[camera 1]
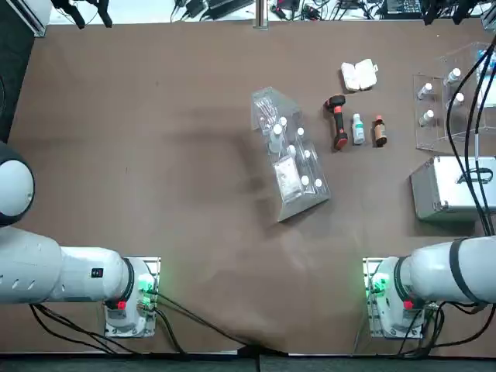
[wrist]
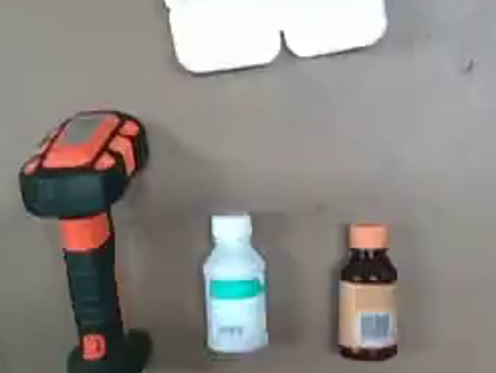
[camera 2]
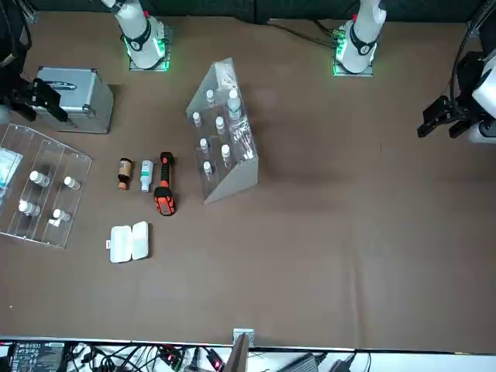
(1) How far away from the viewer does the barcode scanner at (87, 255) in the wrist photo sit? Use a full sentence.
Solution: The camera sees the barcode scanner at (87, 255) in the wrist photo at a depth of 52.0 cm.
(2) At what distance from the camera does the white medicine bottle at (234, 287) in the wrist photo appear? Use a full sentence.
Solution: The estimated depth of the white medicine bottle at (234, 287) in the wrist photo from the camera is 56.0 cm.
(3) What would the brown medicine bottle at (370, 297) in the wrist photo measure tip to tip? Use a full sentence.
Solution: In real life, the brown medicine bottle at (370, 297) in the wrist photo is about 9.8 cm long.
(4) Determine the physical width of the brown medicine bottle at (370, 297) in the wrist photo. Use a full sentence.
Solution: The breadth of the brown medicine bottle at (370, 297) in the wrist photo is about 4.4 cm.
